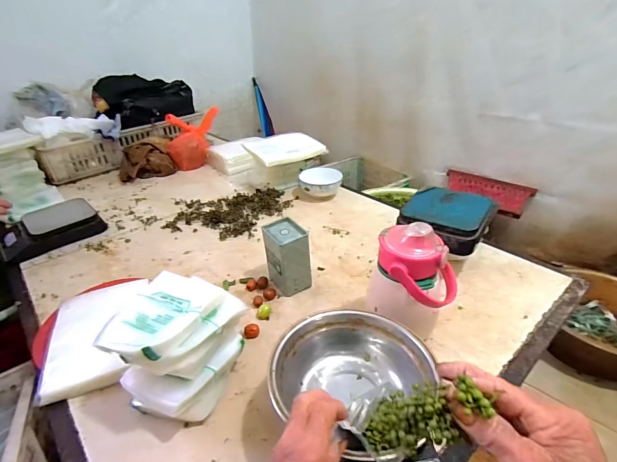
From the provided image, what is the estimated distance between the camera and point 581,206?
4.189 feet

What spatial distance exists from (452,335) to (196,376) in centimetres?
40.5

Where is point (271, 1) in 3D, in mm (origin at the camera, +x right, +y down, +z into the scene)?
(-168, -1016, 1583)

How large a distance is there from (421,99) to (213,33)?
1.132 metres

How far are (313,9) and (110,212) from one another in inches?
46.35

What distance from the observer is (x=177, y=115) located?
1306 millimetres

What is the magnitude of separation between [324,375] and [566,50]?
50.00 inches

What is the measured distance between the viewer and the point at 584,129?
1201 millimetres

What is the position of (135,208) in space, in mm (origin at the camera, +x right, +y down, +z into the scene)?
(-485, -62, 981)

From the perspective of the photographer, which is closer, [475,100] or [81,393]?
[81,393]

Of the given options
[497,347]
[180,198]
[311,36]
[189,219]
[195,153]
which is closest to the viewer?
[497,347]

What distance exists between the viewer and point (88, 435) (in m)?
0.449

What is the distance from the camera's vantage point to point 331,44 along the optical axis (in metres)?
1.558

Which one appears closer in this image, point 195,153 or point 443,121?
point 195,153

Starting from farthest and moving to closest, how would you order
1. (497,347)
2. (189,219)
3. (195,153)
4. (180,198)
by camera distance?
(195,153)
(180,198)
(189,219)
(497,347)

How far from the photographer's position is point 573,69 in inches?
45.83

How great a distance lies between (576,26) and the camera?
111.2 cm

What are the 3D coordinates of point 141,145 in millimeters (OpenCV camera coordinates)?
(-569, -292, 1191)

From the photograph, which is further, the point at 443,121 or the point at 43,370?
the point at 443,121

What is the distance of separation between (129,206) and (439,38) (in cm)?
121.7

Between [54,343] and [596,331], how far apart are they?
1.403 m

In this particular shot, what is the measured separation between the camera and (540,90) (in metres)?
1.239

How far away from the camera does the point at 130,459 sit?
0.426m
